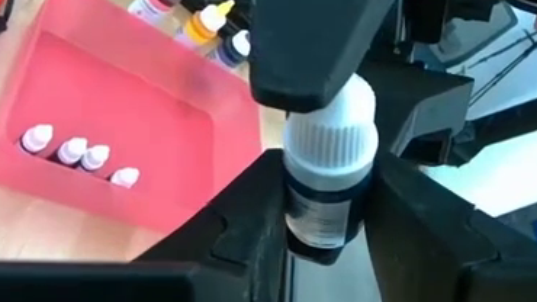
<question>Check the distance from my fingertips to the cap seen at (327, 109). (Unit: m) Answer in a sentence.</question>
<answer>Right now, the cap seen at (327, 109) is 0.033 m from the gripper tips.</answer>
